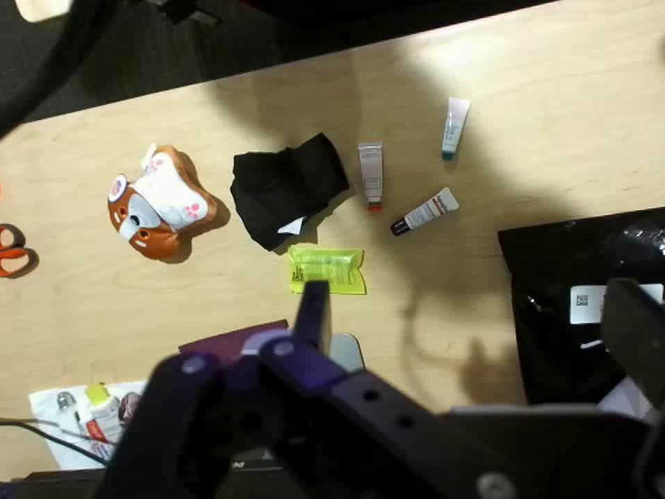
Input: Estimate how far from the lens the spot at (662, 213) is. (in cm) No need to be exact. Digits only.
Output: 53
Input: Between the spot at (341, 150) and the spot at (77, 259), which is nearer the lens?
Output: spot at (341, 150)
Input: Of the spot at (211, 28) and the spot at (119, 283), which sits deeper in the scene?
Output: spot at (211, 28)
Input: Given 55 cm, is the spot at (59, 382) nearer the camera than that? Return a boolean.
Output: False
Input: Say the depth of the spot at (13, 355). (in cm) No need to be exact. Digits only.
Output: 81
